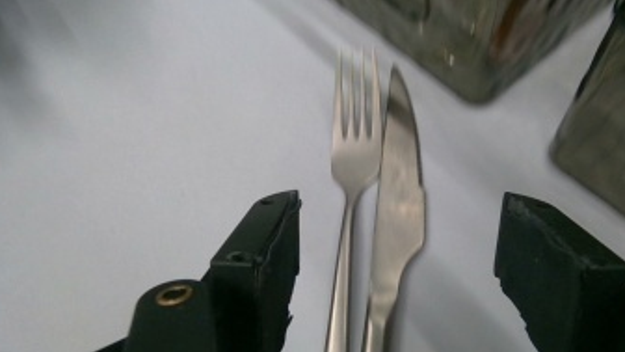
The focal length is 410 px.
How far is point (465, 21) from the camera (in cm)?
15.4
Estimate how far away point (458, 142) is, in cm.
18.4
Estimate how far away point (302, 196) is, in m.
0.184
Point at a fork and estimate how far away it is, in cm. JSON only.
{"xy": [358, 129], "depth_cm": 19.4}
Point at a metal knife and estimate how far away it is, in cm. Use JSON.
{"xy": [398, 237], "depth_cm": 16.8}
